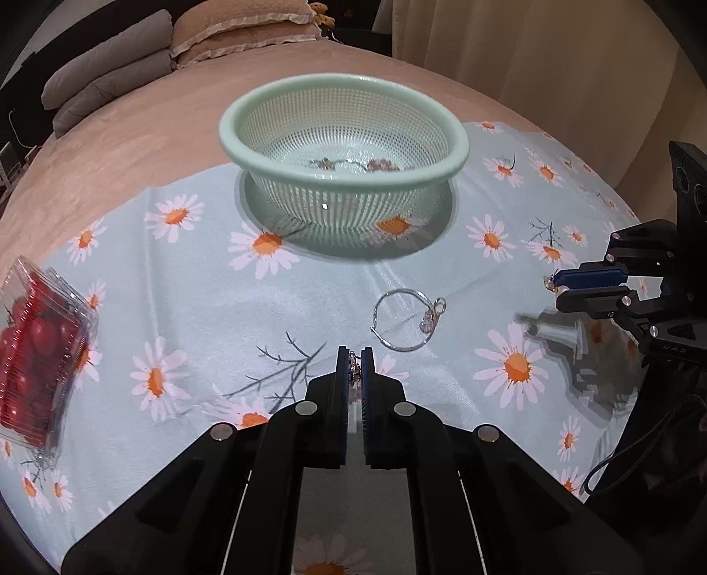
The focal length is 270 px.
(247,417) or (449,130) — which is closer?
(247,417)

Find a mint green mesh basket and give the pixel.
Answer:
(345,133)

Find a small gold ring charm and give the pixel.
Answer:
(354,366)

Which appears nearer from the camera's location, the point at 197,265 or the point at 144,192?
the point at 197,265

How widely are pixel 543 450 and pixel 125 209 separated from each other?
425 mm

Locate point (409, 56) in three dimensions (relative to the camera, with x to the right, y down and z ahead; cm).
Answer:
(32.1, -131.0, 110.7)

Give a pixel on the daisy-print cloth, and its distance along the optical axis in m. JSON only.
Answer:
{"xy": [199, 288], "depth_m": 0.172}

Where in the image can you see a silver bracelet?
(404, 320)

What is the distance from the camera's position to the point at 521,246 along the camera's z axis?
0.767 ft

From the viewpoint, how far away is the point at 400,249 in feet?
0.693

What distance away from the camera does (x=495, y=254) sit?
8.81 inches

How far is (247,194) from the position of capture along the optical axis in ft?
0.737

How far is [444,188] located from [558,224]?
0.159 m

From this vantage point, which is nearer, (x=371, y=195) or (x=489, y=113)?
(x=371, y=195)

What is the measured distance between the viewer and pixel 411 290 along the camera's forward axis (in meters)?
0.194

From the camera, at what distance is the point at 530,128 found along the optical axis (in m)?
0.473

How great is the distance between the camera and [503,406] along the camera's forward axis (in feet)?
0.485

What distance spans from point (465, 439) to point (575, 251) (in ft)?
0.964

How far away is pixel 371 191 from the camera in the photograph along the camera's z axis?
14.7 cm

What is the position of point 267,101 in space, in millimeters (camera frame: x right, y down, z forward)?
(-85, -184, 215)
